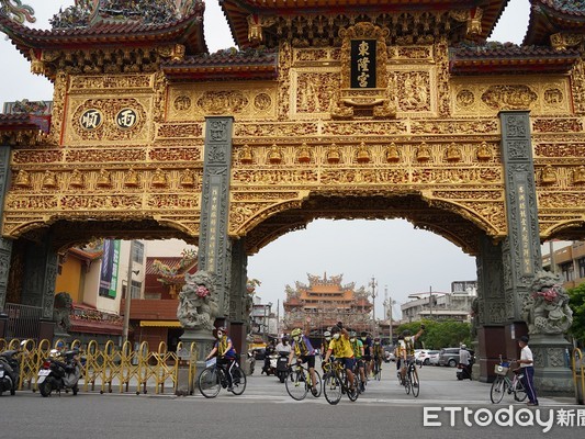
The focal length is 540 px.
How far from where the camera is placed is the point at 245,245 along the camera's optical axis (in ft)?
54.7

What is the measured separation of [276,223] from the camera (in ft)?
54.8

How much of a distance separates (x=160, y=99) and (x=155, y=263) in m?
20.1

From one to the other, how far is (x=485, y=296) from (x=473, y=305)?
64.4 inches

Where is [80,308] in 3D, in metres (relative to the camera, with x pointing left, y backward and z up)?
(10.30, -26.09, -4.35)

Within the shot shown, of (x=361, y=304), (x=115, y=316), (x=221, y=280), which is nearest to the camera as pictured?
(x=221, y=280)

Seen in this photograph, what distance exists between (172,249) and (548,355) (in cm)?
3406

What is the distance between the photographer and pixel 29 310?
1530 centimetres

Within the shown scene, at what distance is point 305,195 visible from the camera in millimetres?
13593

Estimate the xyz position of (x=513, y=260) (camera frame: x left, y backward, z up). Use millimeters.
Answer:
(-5233, -12695, -976)

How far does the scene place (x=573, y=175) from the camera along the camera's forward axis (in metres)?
13.2

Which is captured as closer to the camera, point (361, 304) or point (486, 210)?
point (486, 210)

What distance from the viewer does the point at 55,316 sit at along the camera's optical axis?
16382 millimetres

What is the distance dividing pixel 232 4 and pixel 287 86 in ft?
8.45

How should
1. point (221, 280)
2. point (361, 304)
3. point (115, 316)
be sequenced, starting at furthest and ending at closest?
point (361, 304) → point (115, 316) → point (221, 280)

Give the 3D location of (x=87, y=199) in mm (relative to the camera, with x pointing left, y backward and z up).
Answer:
(5440, -14220, 538)

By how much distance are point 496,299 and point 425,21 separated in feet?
26.0

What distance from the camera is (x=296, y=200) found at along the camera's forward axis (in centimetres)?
1362

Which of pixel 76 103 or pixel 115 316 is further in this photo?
pixel 115 316

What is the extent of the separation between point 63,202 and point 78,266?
16115mm

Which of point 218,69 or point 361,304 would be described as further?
point 361,304

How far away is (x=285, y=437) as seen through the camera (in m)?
5.81

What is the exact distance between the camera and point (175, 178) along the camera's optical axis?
46.2 feet
